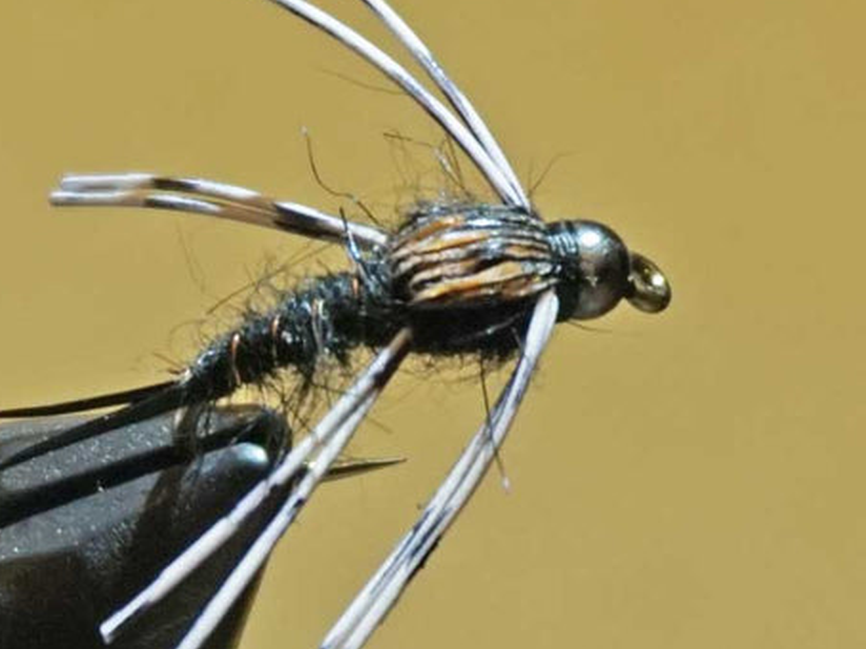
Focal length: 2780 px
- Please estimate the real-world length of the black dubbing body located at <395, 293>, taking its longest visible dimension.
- Approximately 1.3 centimetres
